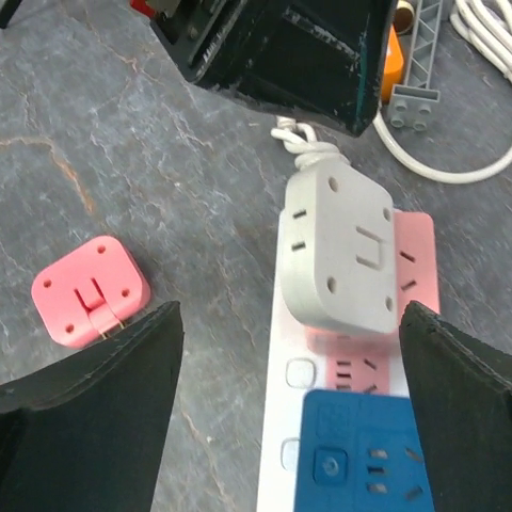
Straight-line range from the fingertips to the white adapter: 3 cm.
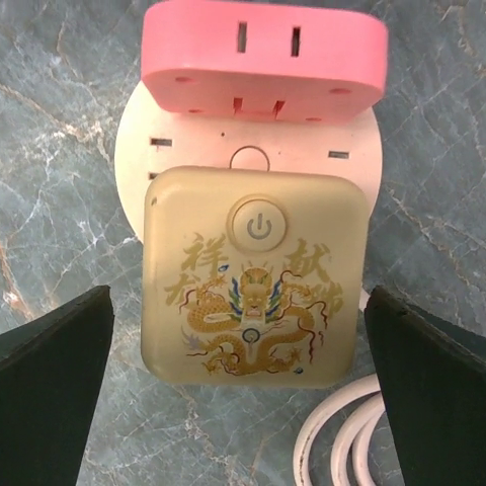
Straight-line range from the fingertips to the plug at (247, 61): 8 cm.
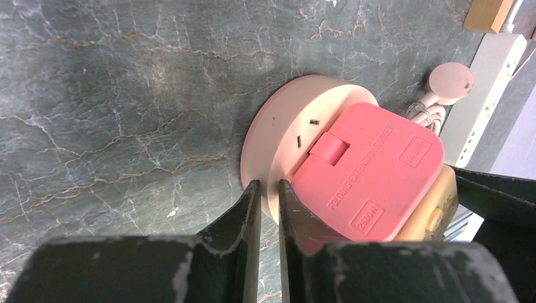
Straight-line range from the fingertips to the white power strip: 32 cm.
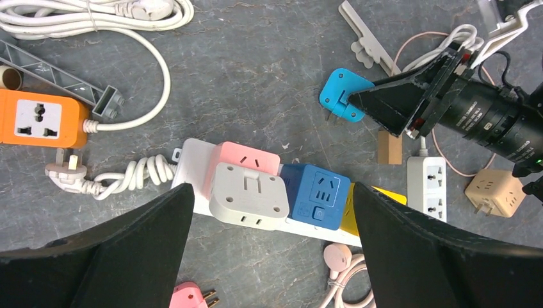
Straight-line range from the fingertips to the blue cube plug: 15 cm.
